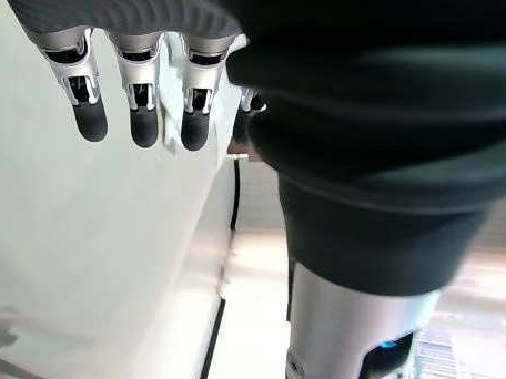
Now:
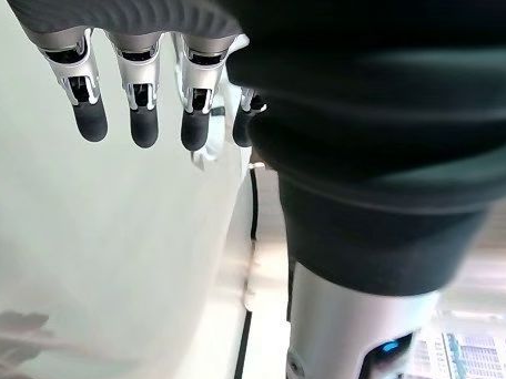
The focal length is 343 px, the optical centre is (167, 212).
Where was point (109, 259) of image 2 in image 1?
[66, 238]
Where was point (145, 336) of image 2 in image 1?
[103, 315]
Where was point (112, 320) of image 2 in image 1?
[68, 298]
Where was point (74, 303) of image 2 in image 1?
[28, 278]
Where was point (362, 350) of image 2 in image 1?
on the gripper
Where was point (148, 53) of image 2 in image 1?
on the gripper
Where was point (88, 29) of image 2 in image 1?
on the gripper
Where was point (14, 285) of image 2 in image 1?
out of view
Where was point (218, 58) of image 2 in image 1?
on the gripper
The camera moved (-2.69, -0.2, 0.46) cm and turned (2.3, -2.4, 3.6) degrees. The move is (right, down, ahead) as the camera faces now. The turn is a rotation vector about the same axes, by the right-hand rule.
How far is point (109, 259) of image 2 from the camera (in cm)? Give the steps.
In image 1: (66, 238)
Lens distortion: small
With the camera's turn undone = (66, 238) rotated by (-2.3, 2.4, -3.6) degrees = (83, 257)
Shift in x = 83 - 109 = -26 px
Pixels from centre = 83 - 167 = -84 px
Depth = (focal length * move right - pixels from centre * move ahead) / shift = (343 * (-2.69) - (-84) * 0.46) / (-26) = (-922.67 - (-38.64)) / (-26) = -884.03 / (-26) = 34.0 cm
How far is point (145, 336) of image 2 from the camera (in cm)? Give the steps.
In image 1: (103, 315)
Lens distortion: small
With the camera's turn undone = (103, 315) rotated by (-2.3, 2.4, -3.6) degrees = (124, 333)
Shift in x = 124 - 145 = -21 px
Pixels from centre = 124 - 167 = -43 px
Depth = (focal length * move right - pixels from centre * move ahead) / shift = (343 * (-2.69) - (-43) * 0.46) / (-21) = (-922.67 - (-19.78)) / (-21) = -902.89 / (-21) = 43.0 cm
